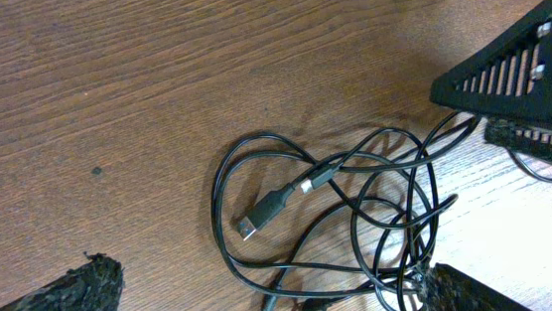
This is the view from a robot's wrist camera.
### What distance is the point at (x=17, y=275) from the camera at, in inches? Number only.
7.8

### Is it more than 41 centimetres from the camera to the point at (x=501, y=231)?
no

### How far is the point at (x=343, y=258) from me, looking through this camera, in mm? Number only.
243

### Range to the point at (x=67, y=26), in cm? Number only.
19.6

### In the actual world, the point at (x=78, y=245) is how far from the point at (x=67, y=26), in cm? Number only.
13.6

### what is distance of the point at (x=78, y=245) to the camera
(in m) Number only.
0.205

